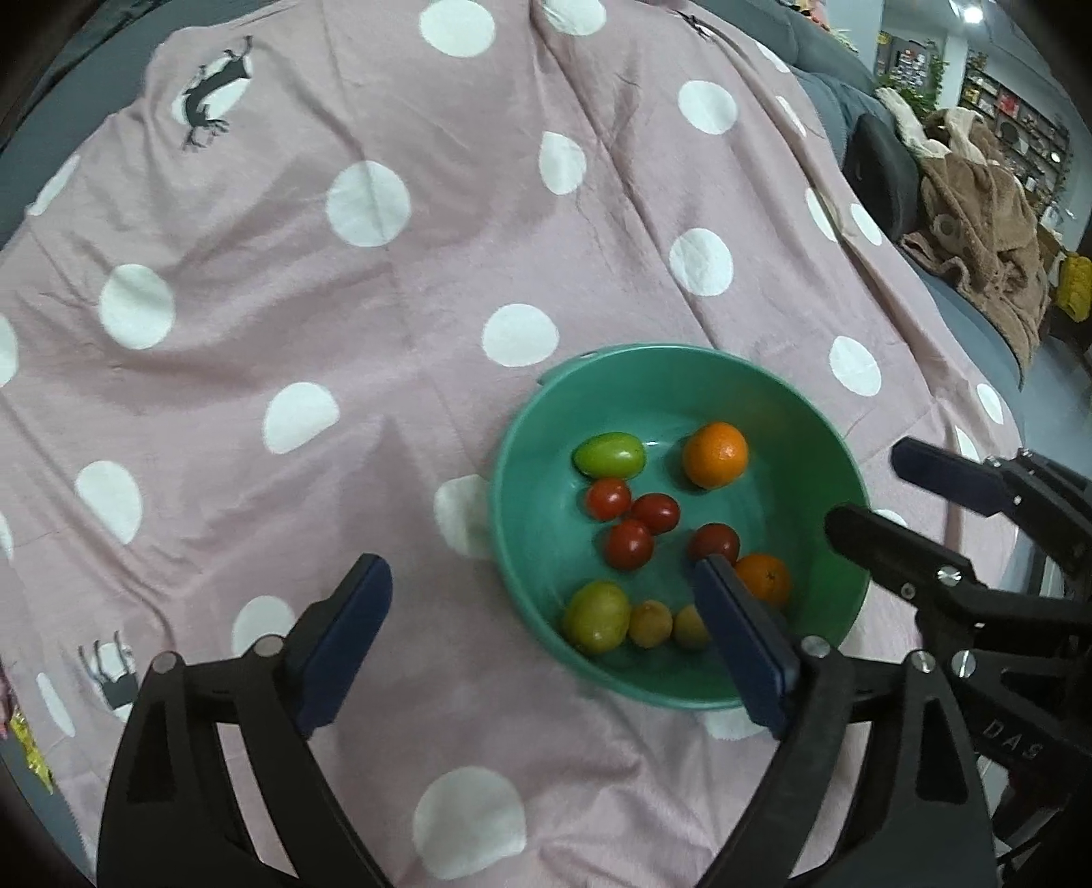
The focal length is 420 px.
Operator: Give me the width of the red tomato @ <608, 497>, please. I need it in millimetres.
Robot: ~28 millimetres.
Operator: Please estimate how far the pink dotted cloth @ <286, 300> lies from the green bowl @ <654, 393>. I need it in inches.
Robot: ~10.9 inches.
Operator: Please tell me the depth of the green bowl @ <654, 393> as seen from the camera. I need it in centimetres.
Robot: ~26.8 centimetres.
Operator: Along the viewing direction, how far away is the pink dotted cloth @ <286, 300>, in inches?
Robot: ~10.1 inches.
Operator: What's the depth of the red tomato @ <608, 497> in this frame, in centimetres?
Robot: ~24.8 centimetres.
